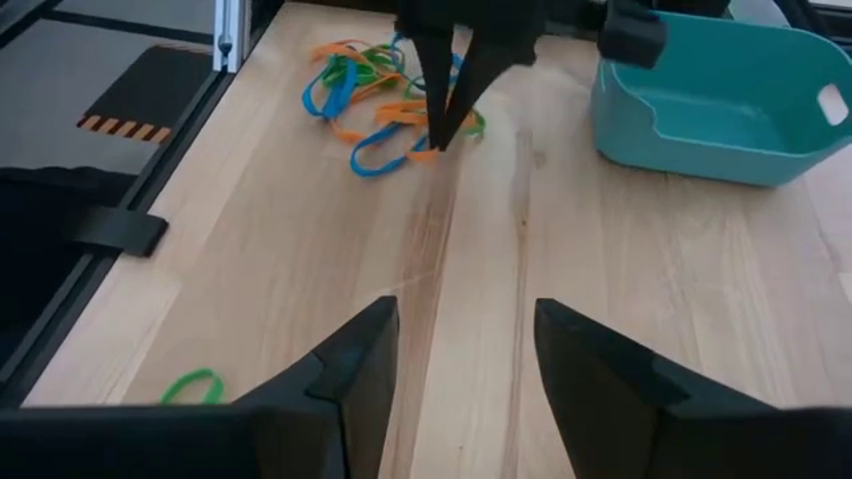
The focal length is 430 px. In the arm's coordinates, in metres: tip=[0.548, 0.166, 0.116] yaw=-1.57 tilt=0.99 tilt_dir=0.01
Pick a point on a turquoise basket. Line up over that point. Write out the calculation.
Turquoise basket: pixel (714, 115)
Where the gripper would land: (450, 425)
Gap right in the picture ~ 0.207 m
Gap up in the picture ~ 0.226 m
Picture right, in the arm's axes = (cos(yaw), sin(yaw)) = (cos(-1.57), sin(-1.57)) = (0.001, -1.000)
Picture up, in the arm's axes = (-sin(yaw), cos(yaw)) = (1.000, 0.001)
Move = gap right * picture right + gap up * picture up = 0.207 * (0.001, -1.000) + 0.226 * (1.000, 0.001) = (0.226, -0.207) m
New position = tip + move = (0.548, 0.166) + (0.226, -0.207) = (0.774, -0.041) m
Length of the move = sqrt(0.226**2 + (-0.207)**2) = 0.306 m
Lined up before moving (within 0.02 m)? 0.306 >= 0.02, so no
